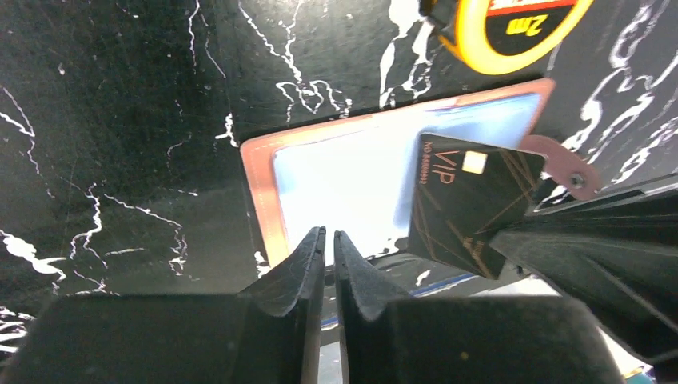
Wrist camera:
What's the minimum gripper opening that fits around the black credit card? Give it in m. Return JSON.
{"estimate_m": 0.053}
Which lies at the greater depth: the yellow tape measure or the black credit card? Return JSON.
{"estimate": "black credit card"}
